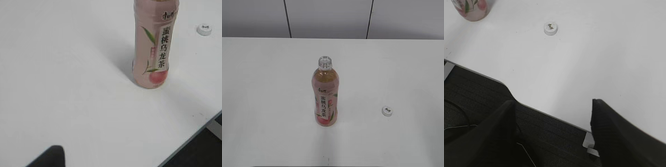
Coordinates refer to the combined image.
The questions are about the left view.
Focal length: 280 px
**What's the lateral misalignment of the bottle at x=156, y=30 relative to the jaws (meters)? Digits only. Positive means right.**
0.013

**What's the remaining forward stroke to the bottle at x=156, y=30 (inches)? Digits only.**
10.9

